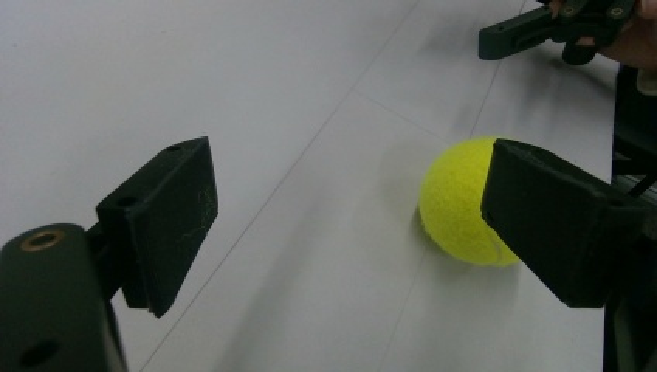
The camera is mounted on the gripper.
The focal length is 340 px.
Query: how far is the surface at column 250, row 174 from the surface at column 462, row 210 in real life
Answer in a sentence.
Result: My estimate is 116 mm.
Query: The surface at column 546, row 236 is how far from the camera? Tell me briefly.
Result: 80 mm or so.
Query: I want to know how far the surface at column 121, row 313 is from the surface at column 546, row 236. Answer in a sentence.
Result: It's about 166 mm.
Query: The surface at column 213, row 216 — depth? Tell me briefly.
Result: Close to 99 mm.
